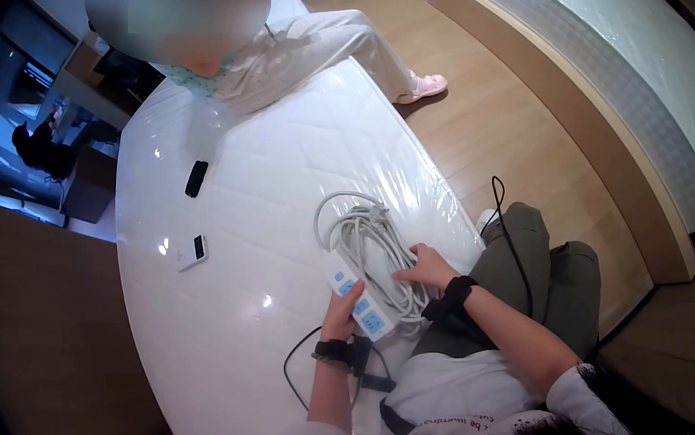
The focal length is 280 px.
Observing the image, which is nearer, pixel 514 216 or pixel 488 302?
pixel 488 302

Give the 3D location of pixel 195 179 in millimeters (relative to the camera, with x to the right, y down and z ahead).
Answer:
(-457, -110, 748)

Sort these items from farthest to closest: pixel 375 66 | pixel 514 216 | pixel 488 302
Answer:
pixel 375 66
pixel 514 216
pixel 488 302

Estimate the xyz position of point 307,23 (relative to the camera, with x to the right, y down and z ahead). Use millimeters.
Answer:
(-145, -608, 730)

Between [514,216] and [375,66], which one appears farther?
[375,66]

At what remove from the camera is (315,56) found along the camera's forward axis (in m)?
0.685

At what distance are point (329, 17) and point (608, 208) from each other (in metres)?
1.224

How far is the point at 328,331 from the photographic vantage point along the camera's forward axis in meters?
0.434

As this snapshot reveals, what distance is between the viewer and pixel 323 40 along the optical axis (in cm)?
67.3

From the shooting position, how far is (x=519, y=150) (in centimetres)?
97.1

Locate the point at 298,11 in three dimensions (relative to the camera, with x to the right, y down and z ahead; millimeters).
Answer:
(-213, -780, 852)

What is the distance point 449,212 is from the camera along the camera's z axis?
0.521 meters

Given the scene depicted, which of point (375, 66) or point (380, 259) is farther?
point (375, 66)

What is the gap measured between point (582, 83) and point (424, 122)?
69.1 centimetres

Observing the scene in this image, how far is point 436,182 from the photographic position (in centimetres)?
54.3

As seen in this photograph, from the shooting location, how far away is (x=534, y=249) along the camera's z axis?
406mm

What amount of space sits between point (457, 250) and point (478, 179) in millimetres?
643

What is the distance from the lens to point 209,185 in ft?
2.413

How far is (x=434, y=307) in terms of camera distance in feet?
1.310

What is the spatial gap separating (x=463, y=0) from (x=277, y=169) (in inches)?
48.55

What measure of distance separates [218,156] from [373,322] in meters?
0.632

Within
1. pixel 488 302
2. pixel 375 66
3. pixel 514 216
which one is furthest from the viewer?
pixel 375 66

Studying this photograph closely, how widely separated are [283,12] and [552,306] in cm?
131.2
